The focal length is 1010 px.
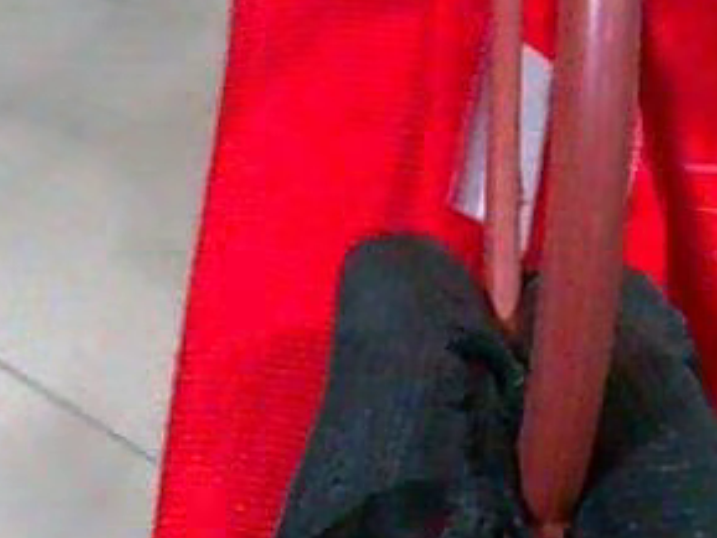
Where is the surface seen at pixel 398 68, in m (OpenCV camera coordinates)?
(0.005, -0.026, 0.130)

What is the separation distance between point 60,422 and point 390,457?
0.991 m

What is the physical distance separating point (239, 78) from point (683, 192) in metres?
0.062

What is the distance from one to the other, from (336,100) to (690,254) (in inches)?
2.06

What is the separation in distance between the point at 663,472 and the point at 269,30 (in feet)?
0.267

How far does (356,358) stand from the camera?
73 mm

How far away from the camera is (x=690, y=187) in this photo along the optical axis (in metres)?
0.133

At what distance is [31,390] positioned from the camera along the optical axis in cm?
103.3

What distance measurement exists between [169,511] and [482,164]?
58 mm

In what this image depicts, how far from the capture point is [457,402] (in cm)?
6.6

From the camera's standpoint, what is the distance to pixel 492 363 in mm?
71

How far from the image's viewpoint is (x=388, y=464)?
62mm

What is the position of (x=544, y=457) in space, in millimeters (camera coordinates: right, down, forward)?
(12, 12, 62)

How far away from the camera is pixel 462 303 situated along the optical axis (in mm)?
80

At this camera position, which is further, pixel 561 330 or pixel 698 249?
pixel 698 249

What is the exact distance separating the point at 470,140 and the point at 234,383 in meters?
0.043

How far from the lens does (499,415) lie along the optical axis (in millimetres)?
67

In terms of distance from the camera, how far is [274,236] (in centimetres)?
12.5

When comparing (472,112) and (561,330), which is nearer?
(561,330)

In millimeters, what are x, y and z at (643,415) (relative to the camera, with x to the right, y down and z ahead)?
(19, 10, 66)
